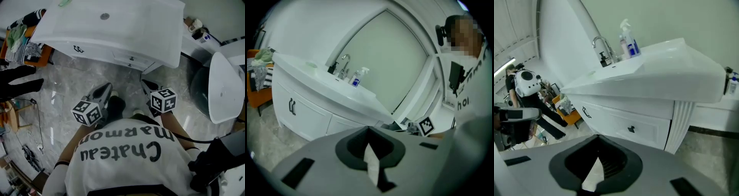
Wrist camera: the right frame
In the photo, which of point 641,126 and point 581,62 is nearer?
point 641,126

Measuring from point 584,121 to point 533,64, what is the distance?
411.4cm

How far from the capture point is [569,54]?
3.397ft

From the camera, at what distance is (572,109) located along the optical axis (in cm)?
108.6

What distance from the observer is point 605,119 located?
0.464 meters

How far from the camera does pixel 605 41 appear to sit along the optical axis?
52.9 cm

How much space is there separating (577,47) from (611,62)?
60.2 cm

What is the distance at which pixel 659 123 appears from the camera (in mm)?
223

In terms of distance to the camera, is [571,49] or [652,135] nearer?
[652,135]

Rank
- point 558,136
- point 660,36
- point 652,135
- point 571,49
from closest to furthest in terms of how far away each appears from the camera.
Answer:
point 652,135, point 660,36, point 571,49, point 558,136

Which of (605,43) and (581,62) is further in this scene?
(581,62)

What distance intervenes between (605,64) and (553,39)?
1530 mm

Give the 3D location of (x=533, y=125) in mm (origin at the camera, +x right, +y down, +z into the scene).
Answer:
(-211, 74, 124)

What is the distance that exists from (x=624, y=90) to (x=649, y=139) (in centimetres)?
27.1

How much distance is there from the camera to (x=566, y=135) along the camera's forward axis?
45.88 inches

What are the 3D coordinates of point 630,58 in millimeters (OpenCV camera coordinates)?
(106, -269, 506)

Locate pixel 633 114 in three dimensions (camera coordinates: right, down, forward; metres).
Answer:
(0.060, 0.059, 0.271)

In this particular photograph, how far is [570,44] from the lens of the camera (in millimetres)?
883

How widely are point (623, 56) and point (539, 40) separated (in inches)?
124.68

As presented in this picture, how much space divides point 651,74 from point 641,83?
0.073ft

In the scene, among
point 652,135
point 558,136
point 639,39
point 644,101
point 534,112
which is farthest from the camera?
point 558,136

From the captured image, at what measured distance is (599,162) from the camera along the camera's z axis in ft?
2.191

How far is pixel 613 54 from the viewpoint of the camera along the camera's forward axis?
563 mm
